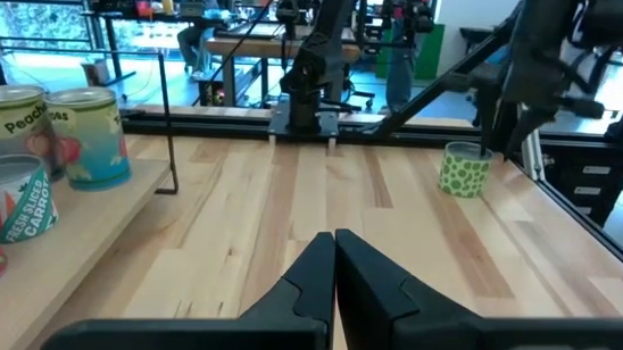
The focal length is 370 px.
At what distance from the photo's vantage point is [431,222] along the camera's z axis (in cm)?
46.3

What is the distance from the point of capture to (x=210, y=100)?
253.5 cm

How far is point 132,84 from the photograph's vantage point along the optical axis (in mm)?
3578

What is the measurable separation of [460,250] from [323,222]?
0.158 m

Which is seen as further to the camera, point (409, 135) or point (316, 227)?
point (409, 135)

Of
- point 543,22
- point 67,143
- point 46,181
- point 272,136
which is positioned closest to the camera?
point 46,181

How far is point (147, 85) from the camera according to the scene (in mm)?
3557

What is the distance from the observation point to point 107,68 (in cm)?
366.6

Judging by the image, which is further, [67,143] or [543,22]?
[543,22]

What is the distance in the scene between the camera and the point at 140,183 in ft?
1.381

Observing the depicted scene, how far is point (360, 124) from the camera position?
2.317ft

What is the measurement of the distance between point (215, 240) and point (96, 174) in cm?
14.9

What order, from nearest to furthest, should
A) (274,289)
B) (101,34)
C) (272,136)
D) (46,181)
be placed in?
(274,289) < (46,181) < (272,136) < (101,34)

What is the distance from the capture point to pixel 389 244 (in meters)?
0.416

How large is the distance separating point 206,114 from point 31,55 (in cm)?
475.8

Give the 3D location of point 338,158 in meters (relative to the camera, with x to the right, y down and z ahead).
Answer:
(0.044, -0.027, 0.620)

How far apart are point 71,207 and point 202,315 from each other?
0.616 ft

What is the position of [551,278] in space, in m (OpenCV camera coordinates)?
(0.245, 0.106, 0.379)

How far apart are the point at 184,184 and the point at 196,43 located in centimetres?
337.5

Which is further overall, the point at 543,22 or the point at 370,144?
the point at 370,144

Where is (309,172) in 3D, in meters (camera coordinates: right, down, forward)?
(-0.003, -0.004, 0.569)

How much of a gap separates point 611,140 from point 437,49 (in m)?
3.763

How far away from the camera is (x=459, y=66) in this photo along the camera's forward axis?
2.045 ft
